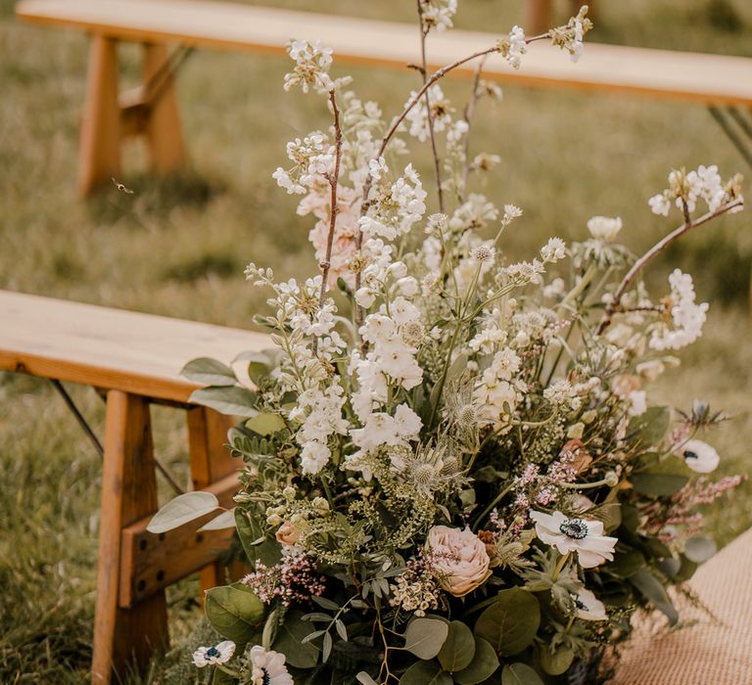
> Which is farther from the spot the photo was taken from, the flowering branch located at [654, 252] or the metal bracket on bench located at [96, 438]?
metal bracket on bench
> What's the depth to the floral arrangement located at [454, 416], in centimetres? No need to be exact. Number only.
186
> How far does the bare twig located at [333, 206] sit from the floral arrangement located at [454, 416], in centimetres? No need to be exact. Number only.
28
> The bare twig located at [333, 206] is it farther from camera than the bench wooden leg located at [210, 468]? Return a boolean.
False
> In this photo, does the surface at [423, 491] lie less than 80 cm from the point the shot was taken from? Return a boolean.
False
